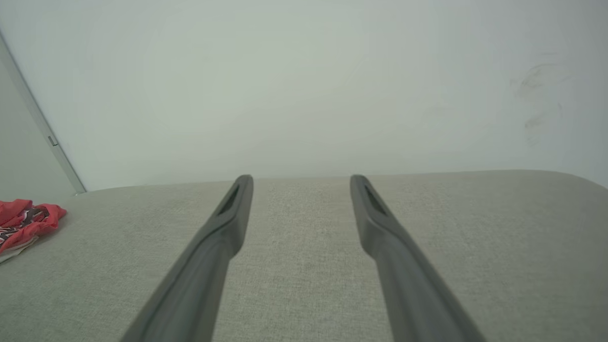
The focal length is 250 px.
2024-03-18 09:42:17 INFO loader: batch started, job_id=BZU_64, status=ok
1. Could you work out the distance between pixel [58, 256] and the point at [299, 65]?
563 millimetres
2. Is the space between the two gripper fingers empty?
Yes, nothing is being held between the fingers.
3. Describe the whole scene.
Two dark grey gripper fingers reach forward over a plain grey surface that looks like fabric. Behind it is a pale, mostly blank upright surface with a few faint marks on the right. A crumpled red cloth-like item with a dark and white pattern lies at the left edge.
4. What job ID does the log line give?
BZU_64
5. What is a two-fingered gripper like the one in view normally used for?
It is normally used for grasping and moving objects.
